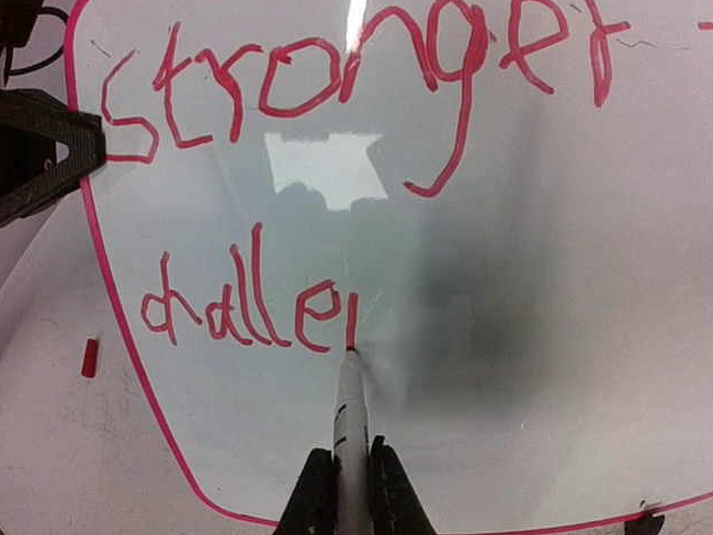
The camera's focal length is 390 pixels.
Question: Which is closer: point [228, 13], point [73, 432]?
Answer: Point [228, 13].

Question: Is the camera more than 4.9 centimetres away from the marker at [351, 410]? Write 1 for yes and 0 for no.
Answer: 1

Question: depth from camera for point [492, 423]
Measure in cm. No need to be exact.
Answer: Around 15 centimetres.

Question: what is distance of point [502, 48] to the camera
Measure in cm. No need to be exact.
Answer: Around 10 centimetres.

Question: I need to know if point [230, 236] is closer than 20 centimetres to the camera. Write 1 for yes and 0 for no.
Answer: 1

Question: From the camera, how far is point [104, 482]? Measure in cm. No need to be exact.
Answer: Around 25 centimetres.

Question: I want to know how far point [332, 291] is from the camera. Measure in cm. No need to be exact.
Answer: Around 14 centimetres.

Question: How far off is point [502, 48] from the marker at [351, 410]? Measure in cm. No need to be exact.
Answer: Around 12 centimetres.

